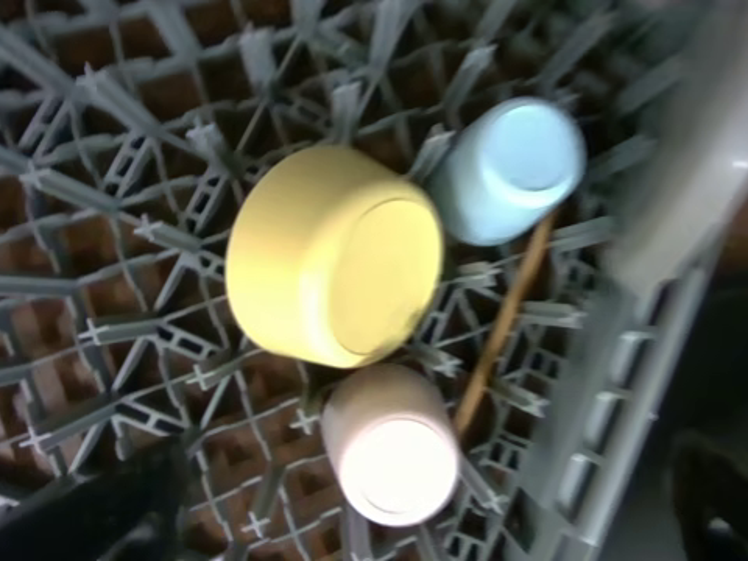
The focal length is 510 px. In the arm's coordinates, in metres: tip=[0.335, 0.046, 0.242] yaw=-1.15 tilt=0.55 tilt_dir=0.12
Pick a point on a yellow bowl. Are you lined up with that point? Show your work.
Yellow bowl: pixel (334, 256)
Going straight down, the gripper lands at: (371, 366)
Gap right in the image ≈ -0.021 m
Gap up in the image ≈ 0.052 m
Image right, in the arm's axes = (cos(yaw), sin(yaw)) = (cos(-1.15), sin(-1.15)) = (0.408, -0.913)
Image up, in the arm's axes = (-sin(yaw), cos(yaw)) = (0.913, 0.408)
Move = gap right × image right + gap up × image up = -0.021 × (0.408, -0.913) + 0.052 × (0.913, 0.408) = (0.039, 0.040) m
New position = tip + move = (0.335, 0.046) + (0.039, 0.040) = (0.374, 0.086) m
Distance to move = √(0.039² + 0.040²) = 0.056 m
Lined up (within 0.02 m)? 0.056 ≥ 0.02, so no
